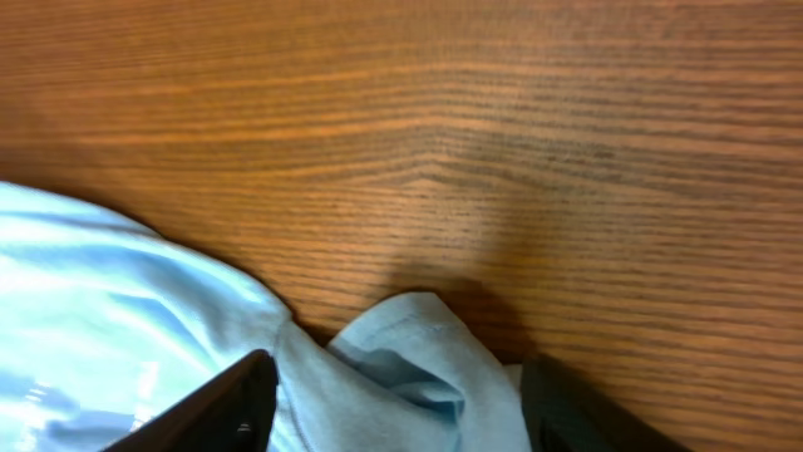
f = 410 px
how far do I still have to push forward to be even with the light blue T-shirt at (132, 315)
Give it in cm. About 7.4 cm
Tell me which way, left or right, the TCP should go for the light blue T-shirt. Left
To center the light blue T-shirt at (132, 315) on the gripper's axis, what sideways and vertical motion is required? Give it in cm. Left 11.9 cm and down 4.1 cm
